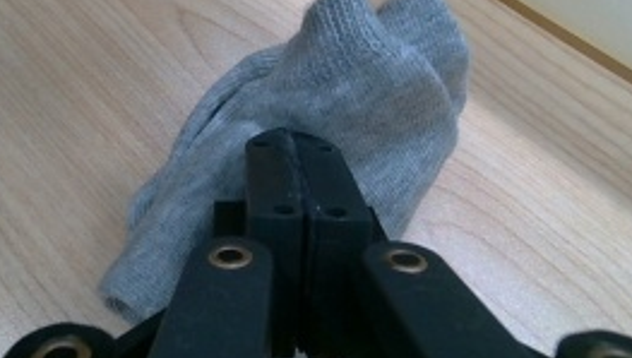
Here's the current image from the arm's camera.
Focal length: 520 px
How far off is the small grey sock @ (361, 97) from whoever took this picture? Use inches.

~3.6 in

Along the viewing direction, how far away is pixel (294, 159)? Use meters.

~0.088 m

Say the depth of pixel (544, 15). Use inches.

~6.7 in

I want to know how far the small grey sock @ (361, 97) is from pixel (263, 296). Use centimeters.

~4.4 cm

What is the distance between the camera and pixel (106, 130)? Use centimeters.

~13.2 cm

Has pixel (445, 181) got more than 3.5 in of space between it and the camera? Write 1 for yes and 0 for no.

1

